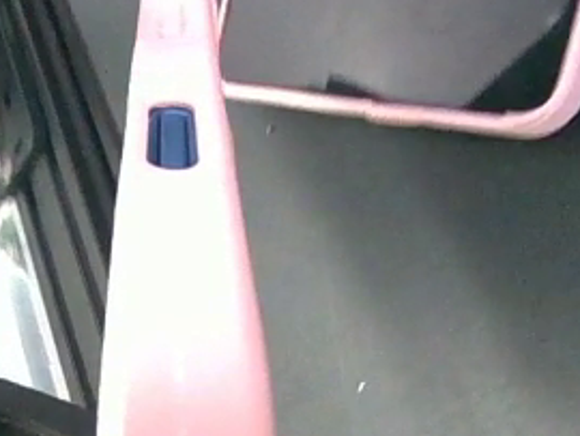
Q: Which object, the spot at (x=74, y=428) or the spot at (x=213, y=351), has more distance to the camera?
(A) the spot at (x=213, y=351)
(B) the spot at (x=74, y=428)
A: (B) the spot at (x=74, y=428)
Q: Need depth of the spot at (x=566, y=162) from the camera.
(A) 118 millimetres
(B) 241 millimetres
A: (B) 241 millimetres
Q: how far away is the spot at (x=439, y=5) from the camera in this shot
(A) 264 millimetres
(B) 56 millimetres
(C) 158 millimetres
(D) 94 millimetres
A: (A) 264 millimetres
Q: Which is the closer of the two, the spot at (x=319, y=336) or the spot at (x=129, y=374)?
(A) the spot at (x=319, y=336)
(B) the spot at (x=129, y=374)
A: (B) the spot at (x=129, y=374)
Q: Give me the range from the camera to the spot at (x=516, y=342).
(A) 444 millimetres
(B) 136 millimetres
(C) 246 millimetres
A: (C) 246 millimetres
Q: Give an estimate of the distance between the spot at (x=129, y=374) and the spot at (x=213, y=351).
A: 7 millimetres
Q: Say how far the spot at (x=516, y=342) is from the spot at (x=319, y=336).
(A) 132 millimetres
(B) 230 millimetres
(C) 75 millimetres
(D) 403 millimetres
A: (C) 75 millimetres
